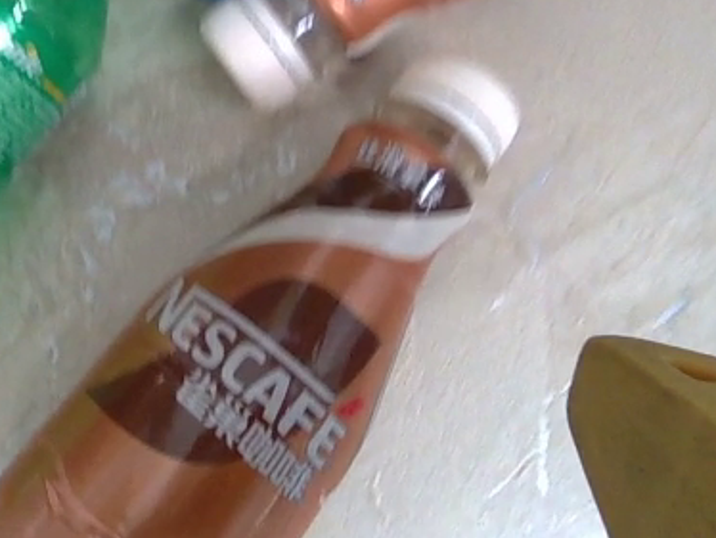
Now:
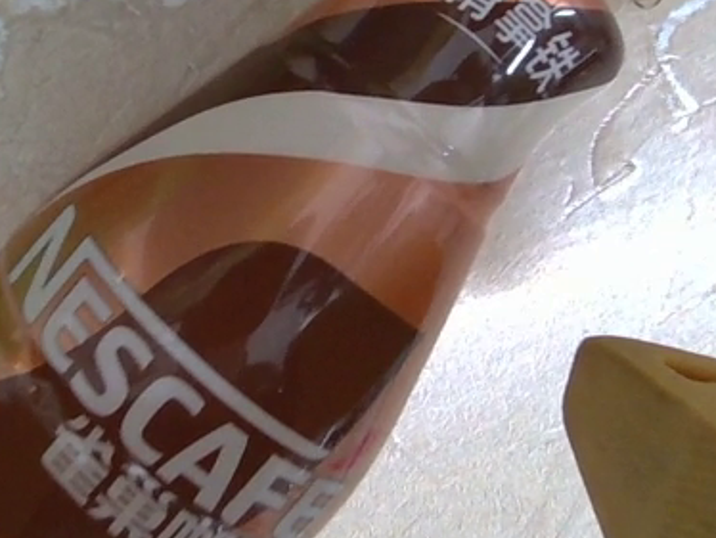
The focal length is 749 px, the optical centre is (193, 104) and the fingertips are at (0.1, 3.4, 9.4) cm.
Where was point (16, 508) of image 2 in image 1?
[161, 428]
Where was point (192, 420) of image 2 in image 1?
[260, 367]
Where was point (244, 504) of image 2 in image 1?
[289, 421]
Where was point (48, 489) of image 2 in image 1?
[181, 412]
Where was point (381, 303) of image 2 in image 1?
[359, 317]
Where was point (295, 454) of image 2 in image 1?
[317, 394]
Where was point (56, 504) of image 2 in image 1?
[185, 421]
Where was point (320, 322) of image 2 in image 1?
[326, 322]
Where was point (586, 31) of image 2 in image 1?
[448, 182]
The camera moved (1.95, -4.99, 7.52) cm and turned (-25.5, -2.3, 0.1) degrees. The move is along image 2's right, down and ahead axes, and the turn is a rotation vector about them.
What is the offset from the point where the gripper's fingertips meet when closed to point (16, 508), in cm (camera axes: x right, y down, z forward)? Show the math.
Same point in image 1: (161, 428)
Lens distortion: small
Corrected for the turn = (161, 428) rotated by (25.5, 2.3, -0.1) degrees = (193, 76)
Parallax in y = 76 - 508 = -432 px
Pixels from centre = 76 - 104 = -28 px
Depth = (focal length * move down - pixels from centre * move ahead) / parallax = (749 * (-4.99) - (-28) * 7.52) / (-432) = (-3737.51 - (-210.56)) / (-432) = -3526.95 / (-432) = 8.2 cm
Right of the camera = (x - centre x) * depth / focal length = (16 - 193) * 8.2 / 749 = -1.9 cm
Down from the camera = (y - centre y) * depth / focal length = (508 - 104) * 8.2 / 749 = 4.4 cm
From the fingertips = (right, down, depth) - fingertips = (-1.9, 4.4, 8.2) - (0.1, 3.4, 9.4) = (-2.0, 1.0, -1.2) cm
If I closed now, would that point be between the fingertips? maybe
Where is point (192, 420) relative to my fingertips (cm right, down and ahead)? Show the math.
Same point in image 1: (260, 367)
Lens distortion: small
Corrected for the turn = (260, 367) rotated by (25.5, 2.3, -0.1) degrees = (287, 23)
Parallax in y = 23 - 420 = -397 px
Pixels from centre = 23 - 104 = -81 px
Depth = (focal length * move down - pixels from centre * move ahead) / parallax = (749 * (-4.99) - (-81) * 7.52) / (-397) = (-3737.51 - (-609.12)) / (-397) = -3128.39 / (-397) = 7.9 cm
Right of the camera = (x - centre x) * depth / focal length = (192 - 193) * 7.9 / 749 = 0.0 cm
Down from the camera = (y - centre y) * depth / focal length = (420 - 104) * 7.9 / 749 = 3.3 cm
From the fingertips = (right, down, depth) - fingertips = (0.0, 3.3, 7.9) - (0.1, 3.4, 9.4) = (-0.1, -0.1, -1.5) cm
If I closed now, would that point be between the fingertips? yes
